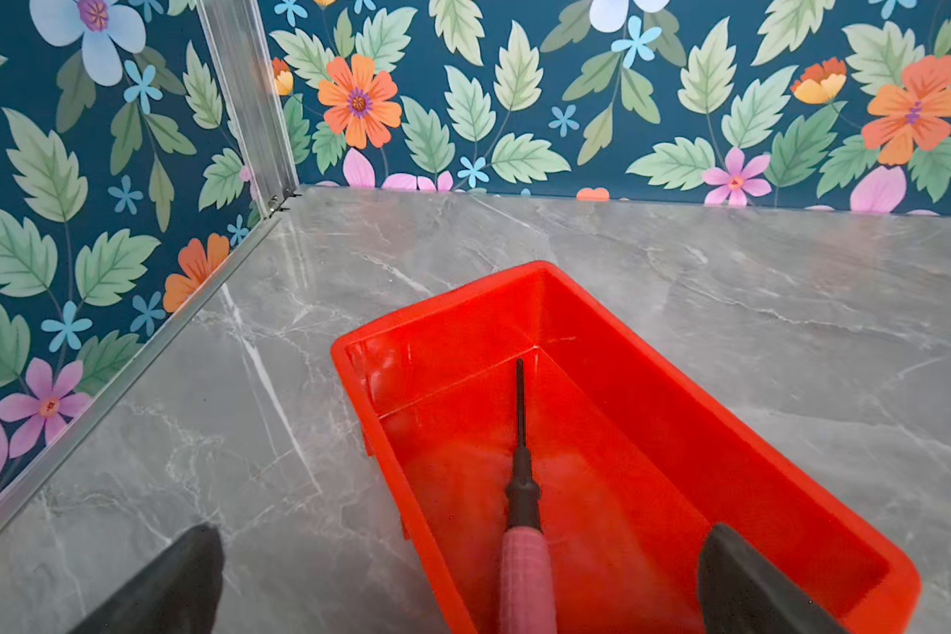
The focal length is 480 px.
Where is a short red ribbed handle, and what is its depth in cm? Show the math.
Pixel: (525, 568)
Opposite edges: (499, 612), (555, 612)
Size in pixels = 555 − 499 = 56 px
Physical size ≈ 2.0 cm
Distance from the camera = focal length × physical size ÷ size in pixels = 480 × 2.0 ÷ 56 = 17.1 cm
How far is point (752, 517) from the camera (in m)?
0.19
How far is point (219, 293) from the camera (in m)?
0.38
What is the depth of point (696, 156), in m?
0.45
